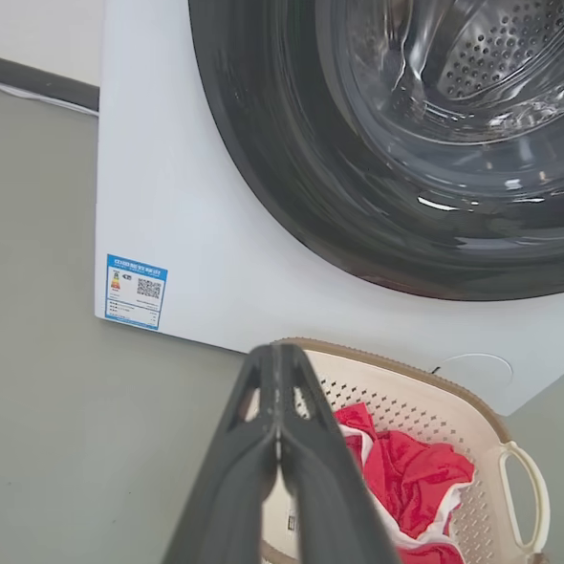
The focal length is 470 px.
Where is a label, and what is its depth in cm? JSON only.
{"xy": [134, 277], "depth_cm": 57.0}
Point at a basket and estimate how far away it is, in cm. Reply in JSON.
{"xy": [419, 404], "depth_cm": 56.8}
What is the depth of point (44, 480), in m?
0.490
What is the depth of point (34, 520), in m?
0.463
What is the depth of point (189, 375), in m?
0.637
